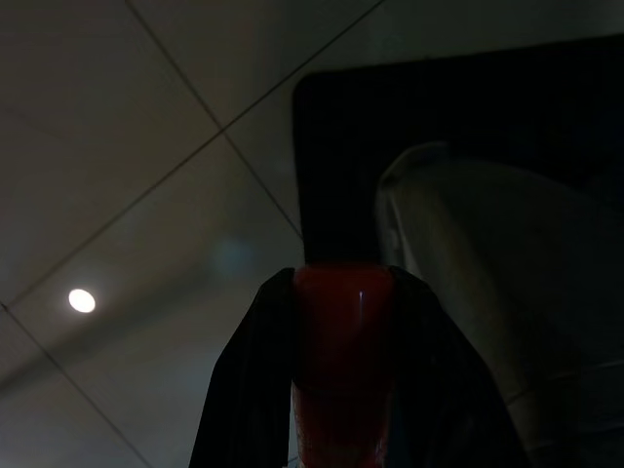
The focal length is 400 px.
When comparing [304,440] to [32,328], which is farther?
[32,328]

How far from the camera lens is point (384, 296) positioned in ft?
0.302

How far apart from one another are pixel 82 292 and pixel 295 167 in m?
0.505

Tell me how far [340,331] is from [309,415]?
25mm

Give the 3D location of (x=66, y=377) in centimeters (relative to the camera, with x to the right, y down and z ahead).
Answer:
(-51.8, 30.2, 82.2)

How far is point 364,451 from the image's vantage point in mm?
100

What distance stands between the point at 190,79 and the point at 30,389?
0.732 metres

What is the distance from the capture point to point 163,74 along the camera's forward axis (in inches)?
25.96

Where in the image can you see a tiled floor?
(128,175)

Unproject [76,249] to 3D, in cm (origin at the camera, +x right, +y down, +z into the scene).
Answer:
(-46.0, 3.1, 76.1)

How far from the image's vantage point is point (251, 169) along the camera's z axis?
666 mm

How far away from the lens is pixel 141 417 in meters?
0.819

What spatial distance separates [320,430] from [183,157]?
25.61 inches

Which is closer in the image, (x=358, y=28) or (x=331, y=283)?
(x=331, y=283)

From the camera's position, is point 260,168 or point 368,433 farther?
point 260,168

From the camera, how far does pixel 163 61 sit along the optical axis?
65.5 centimetres

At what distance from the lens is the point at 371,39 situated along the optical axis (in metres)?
0.605

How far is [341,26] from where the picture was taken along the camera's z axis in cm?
60.7

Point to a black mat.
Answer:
(468, 97)
